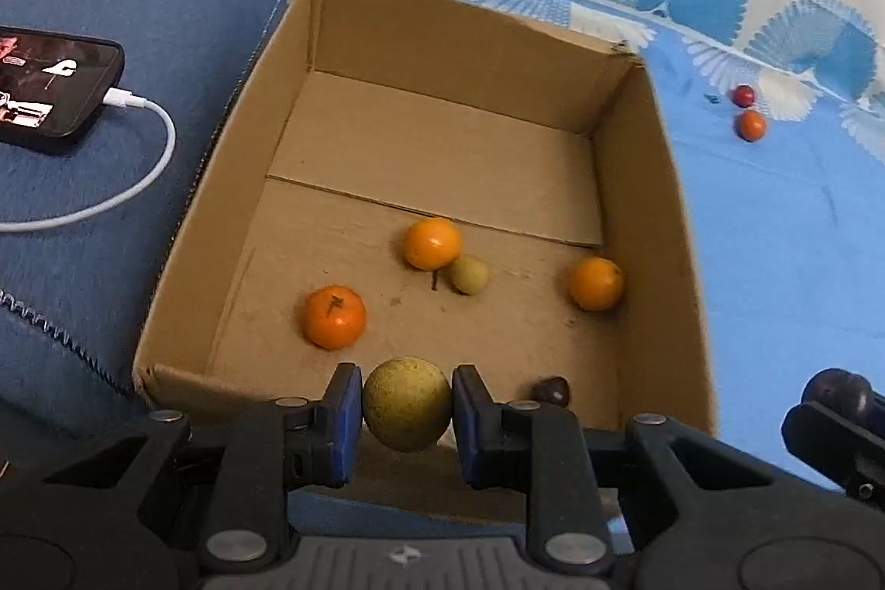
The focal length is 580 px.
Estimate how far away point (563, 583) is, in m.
0.054
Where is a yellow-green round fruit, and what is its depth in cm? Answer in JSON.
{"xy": [405, 390], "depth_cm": 12.9}
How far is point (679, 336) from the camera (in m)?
0.313
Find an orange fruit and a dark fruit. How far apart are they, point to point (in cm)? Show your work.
Orange fruit: pixel (336, 316), depth ~ 33.8 cm
Dark fruit: pixel (560, 386), depth ~ 34.5 cm
Gap across the image ~ 14.5 cm
Depth gap = 34.5 - 33.8 = 0.7 cm
Straight-line distance = sqrt(gap across the image**2 + depth gap**2) = sqrt(14.5**2 + 0.7**2) = 14.5 cm
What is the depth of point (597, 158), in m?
0.495
